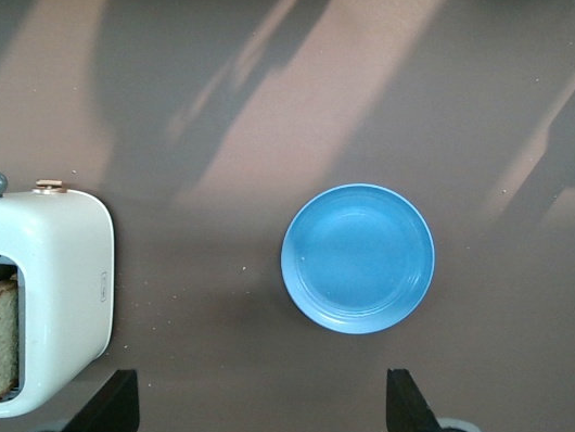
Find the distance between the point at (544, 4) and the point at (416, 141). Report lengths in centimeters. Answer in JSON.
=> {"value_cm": 23.6}
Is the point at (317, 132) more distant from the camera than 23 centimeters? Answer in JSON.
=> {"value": true}
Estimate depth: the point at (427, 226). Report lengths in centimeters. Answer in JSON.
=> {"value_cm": 56.4}
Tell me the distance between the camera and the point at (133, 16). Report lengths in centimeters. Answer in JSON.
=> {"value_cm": 53.6}
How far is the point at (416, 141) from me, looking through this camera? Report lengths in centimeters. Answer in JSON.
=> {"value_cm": 55.2}
